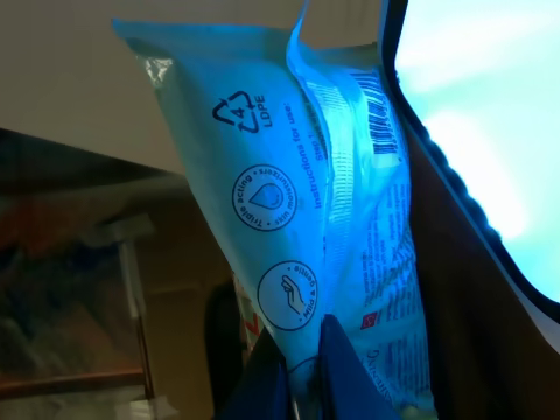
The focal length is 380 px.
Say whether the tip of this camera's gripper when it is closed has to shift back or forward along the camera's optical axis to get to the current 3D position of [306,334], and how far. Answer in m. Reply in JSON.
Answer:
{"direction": "back", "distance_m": 0.018}

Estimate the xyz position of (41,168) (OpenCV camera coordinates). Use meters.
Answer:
(-0.606, -0.106, 0.979)

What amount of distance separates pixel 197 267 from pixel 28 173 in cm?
50.5

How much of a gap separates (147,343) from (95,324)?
0.470 ft

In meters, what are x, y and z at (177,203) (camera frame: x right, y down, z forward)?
(-0.246, -0.016, 0.929)

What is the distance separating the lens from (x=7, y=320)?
3.226 ft

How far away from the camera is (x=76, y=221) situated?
96.5 centimetres

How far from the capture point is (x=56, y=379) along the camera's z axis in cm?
96.8

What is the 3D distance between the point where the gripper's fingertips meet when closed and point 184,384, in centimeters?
94.3

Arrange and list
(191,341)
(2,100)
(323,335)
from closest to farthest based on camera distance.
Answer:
(323,335), (2,100), (191,341)

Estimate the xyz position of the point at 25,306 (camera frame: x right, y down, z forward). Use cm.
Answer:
(-64.6, 24.4, 97.8)

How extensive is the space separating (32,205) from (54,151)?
0.495ft

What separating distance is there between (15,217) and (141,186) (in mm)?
346

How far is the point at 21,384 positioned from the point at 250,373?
3.923ft

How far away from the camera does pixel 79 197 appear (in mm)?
965

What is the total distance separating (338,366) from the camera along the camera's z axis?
0.067m

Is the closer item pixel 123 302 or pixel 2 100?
pixel 2 100

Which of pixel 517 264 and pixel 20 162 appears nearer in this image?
pixel 517 264

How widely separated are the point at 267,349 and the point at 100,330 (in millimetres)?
1021

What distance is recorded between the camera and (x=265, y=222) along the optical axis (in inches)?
3.07

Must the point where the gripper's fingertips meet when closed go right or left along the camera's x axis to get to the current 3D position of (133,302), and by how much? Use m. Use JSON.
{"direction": "left", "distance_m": 0.362}

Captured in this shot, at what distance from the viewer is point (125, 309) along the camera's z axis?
0.945 meters

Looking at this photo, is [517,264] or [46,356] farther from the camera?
[46,356]

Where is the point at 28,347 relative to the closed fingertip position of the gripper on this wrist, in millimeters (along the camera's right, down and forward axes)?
(-640, 313, 882)

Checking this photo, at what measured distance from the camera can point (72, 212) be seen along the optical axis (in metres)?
0.966

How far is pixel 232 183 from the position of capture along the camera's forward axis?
0.078 meters

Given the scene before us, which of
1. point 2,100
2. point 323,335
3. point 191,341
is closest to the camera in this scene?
point 323,335
